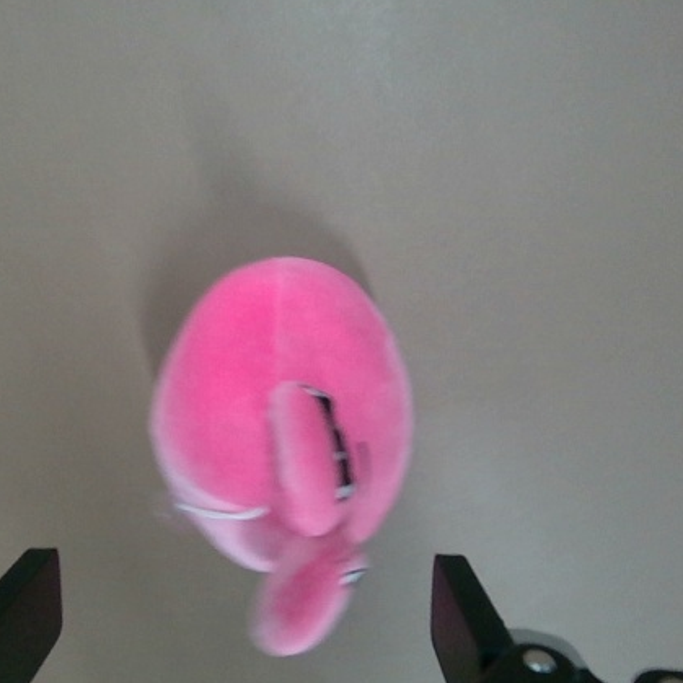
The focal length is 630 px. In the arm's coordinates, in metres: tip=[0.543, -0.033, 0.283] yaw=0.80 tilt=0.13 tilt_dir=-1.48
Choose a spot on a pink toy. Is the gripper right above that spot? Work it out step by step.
Pink toy: at (284, 400)
Going straight down, the gripper lands at: (278, 475)
Gap right in the picture ≈ 0.002 m
Gap up in the picture ≈ 0.027 m
Picture right, in the arm's axes = (cos(yaw), sin(yaw)) = (cos(0.80), sin(0.80)) = (0.697, 0.717)
Picture up, in the arm's axes = (-sin(yaw), cos(yaw)) = (-0.717, 0.697)
Move = gap right * picture right + gap up * picture up = 0.002 * (0.697, 0.717) + 0.027 * (-0.717, 0.697) = (-0.018, 0.020) m
Target = tip + move = (0.543, -0.033) + (-0.018, 0.020) = (0.525, -0.013) m
Length of the move = sqrt((-0.018)^2 + 0.020^2) = 0.027 m
Lined up (within 0.02 m)? 0.027 >= 0.02, so no
